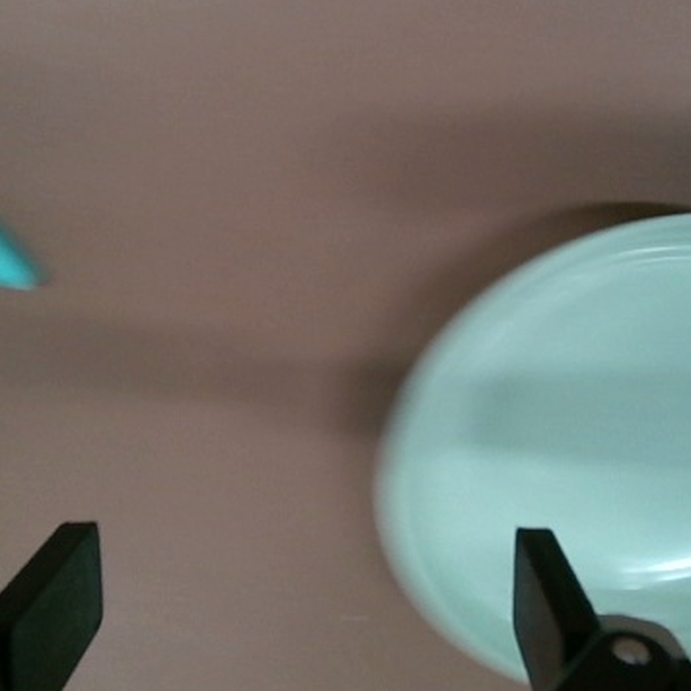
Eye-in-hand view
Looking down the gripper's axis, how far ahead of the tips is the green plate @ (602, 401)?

I'd say 0.106 meters.

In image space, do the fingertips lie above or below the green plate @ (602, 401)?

In the image, the fingertips are below the green plate @ (602, 401).

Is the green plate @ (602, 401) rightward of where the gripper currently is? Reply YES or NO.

YES

